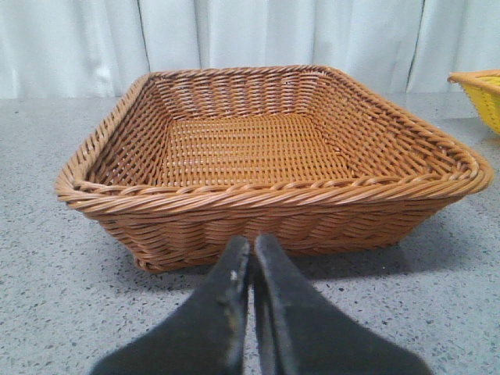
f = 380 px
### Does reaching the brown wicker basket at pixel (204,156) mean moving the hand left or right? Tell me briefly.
left

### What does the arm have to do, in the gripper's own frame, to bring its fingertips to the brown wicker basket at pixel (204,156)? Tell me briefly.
It's 0.041 m left, 0.045 m down and 0.258 m forward.

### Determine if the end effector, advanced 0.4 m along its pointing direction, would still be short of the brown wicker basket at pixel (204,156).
no

